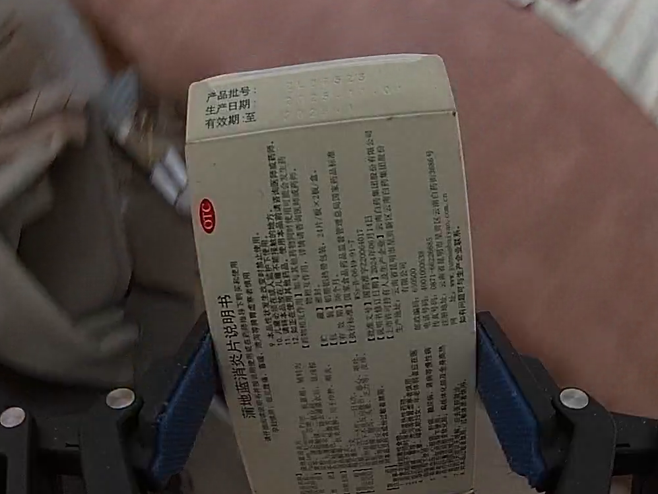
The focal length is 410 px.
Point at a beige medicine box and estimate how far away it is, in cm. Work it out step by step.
Pixel: (329, 262)
Endpoints: (205, 300), (472, 271)
Apparent size = sqrt((472 - 205)^2 + (300 - 271)^2) = 269 px
Real size ≈ 6.7 cm
Depth = focal length * real size / apparent size = 410 * 6.7 / 269 = 10.2 cm
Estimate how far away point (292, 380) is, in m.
0.10
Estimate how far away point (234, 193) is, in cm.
9.5
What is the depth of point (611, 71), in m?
0.34
